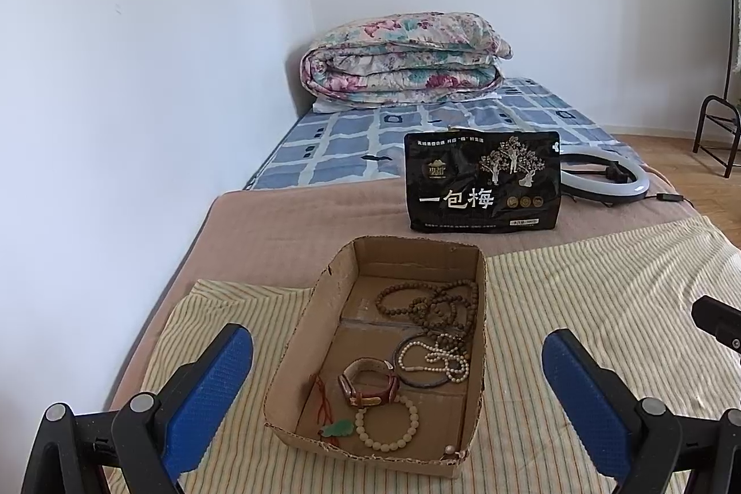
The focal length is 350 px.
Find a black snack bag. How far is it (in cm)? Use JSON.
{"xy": [482, 183], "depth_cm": 51.0}
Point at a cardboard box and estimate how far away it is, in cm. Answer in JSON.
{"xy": [301, 344], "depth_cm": 32.6}
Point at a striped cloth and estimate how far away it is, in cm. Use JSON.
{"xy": [594, 304], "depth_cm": 38.2}
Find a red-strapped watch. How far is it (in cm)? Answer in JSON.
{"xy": [370, 384], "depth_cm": 33.0}
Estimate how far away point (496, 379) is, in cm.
32.4
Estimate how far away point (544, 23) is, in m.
1.416
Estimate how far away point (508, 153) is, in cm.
48.8
